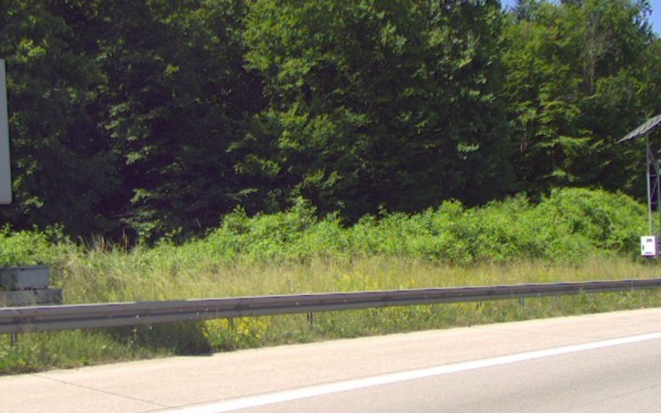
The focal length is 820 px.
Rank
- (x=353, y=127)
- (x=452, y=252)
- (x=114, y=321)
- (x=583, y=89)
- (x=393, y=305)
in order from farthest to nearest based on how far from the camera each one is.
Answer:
1. (x=583, y=89)
2. (x=353, y=127)
3. (x=452, y=252)
4. (x=393, y=305)
5. (x=114, y=321)

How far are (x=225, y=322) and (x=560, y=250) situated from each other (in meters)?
20.5

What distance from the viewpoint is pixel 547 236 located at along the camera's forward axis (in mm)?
31123

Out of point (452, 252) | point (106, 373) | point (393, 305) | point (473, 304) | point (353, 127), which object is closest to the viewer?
point (106, 373)

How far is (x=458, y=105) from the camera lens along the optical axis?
156ft

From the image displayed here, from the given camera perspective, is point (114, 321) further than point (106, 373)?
Yes

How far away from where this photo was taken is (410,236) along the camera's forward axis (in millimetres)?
25737

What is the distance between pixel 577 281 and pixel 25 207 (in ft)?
60.4

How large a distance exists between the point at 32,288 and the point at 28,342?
199 centimetres

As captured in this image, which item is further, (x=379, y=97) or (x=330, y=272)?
(x=379, y=97)

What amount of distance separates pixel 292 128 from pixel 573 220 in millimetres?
14714

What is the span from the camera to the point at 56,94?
29.9 meters

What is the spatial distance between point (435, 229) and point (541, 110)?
174 feet

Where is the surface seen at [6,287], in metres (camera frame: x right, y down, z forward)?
(-4.81, 1.15, 11.55)

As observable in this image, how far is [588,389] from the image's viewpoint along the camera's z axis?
9.29 m

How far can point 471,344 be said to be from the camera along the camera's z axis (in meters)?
13.4

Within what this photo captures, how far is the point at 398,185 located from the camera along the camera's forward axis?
47067mm

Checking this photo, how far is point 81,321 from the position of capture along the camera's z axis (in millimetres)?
10348

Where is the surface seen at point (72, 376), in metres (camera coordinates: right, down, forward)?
(-2.94, 1.88, 8.99)

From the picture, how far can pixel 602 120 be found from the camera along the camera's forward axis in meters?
71.7

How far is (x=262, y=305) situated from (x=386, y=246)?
11.3 meters

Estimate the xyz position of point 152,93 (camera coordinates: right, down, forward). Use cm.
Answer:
(-877, -539, 3970)

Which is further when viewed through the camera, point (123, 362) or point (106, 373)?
point (123, 362)
